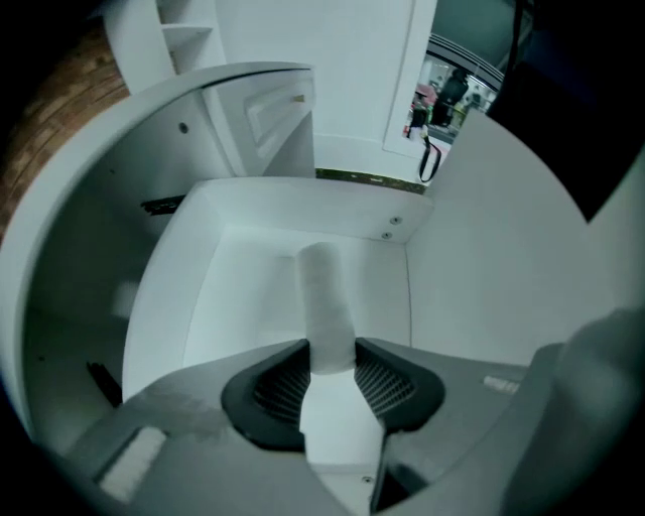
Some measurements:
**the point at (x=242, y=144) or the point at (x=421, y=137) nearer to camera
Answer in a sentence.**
Between the point at (x=242, y=144) and the point at (x=421, y=137), the one closer to the camera is the point at (x=242, y=144).

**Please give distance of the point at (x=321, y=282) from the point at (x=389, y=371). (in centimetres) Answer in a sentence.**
The actual distance between the point at (x=321, y=282) and the point at (x=389, y=371) is close to 7 centimeters.

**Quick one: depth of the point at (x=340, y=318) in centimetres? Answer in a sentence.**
The camera sees the point at (x=340, y=318) at a depth of 11 centimeters.

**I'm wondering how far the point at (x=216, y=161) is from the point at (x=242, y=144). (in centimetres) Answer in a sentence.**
The point at (x=242, y=144) and the point at (x=216, y=161) are 4 centimeters apart.

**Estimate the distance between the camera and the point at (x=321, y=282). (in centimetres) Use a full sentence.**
The camera's distance to the point at (x=321, y=282) comes out to 11 centimeters.

